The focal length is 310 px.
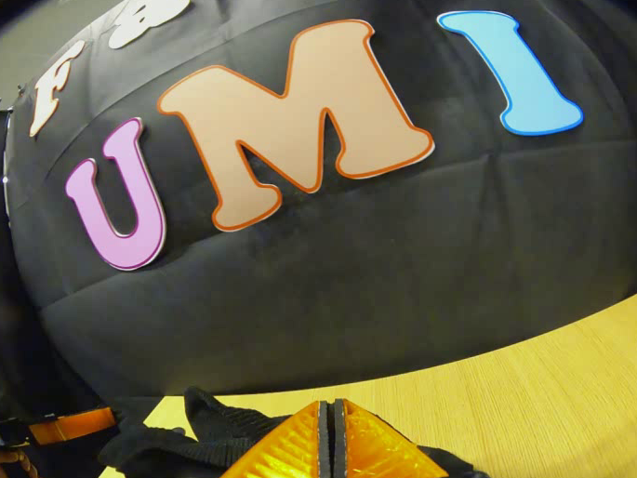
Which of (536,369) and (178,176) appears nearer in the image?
(536,369)

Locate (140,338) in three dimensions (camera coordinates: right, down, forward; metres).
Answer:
(-0.408, 0.233, 0.576)

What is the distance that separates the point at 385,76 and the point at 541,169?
28.6cm

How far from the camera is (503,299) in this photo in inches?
17.10

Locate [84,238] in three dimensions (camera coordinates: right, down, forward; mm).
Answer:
(-524, -35, 542)

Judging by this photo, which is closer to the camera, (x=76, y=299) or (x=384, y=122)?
(x=384, y=122)

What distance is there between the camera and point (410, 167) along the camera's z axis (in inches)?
16.64

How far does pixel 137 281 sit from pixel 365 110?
54.4cm

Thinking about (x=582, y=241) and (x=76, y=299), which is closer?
(x=582, y=241)

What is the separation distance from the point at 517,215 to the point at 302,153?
13.44 inches

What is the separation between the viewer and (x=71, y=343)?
64.1 centimetres

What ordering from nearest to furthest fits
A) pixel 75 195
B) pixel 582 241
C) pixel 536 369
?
1. pixel 536 369
2. pixel 582 241
3. pixel 75 195

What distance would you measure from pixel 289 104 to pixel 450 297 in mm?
421

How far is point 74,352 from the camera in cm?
64.9

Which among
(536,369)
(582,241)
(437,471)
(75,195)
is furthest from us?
(75,195)

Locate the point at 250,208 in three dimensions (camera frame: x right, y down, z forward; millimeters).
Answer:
(-104, -57, 469)

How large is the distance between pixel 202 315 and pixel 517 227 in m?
0.58

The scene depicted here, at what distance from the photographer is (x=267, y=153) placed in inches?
17.63

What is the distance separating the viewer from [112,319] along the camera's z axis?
1.898 feet

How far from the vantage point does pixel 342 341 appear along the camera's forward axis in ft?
1.63

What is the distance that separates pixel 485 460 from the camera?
220mm

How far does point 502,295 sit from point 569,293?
0.486 feet

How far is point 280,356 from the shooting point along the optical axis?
523mm
